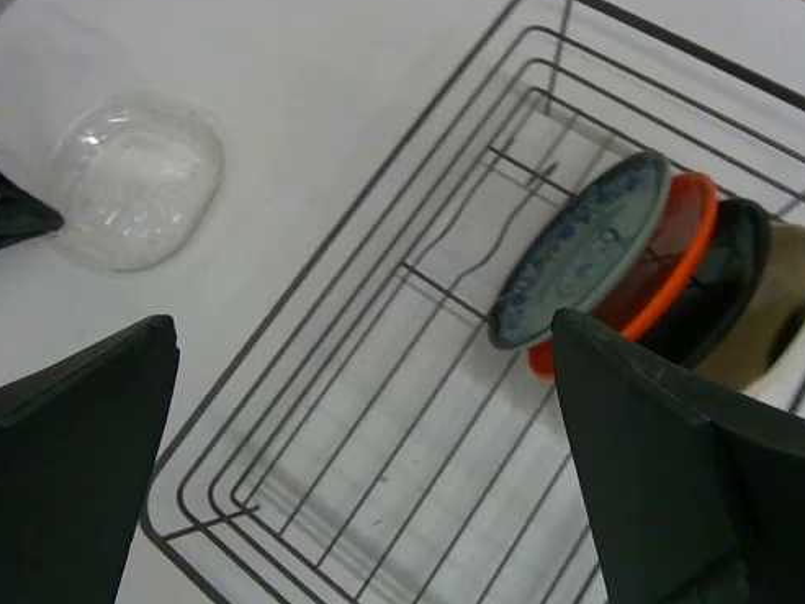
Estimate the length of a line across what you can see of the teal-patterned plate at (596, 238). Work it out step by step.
Physical size ≈ 14.4 cm
Opposite edges: (498, 348), (665, 159)
Apparent size = √((665 - 498)² + (348 - 159)²) = 252 px
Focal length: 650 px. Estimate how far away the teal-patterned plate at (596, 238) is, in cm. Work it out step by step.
Distance = focal length · physical size / apparent size = 650 · 14.4 / 252 = 37.1 cm
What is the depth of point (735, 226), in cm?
33.7
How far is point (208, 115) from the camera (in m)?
0.54
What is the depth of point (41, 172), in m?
0.53
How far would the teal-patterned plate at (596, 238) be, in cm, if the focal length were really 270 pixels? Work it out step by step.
Distance = focal length · physical size / apparent size = 270 · 14.4 / 252 = 15.4 cm
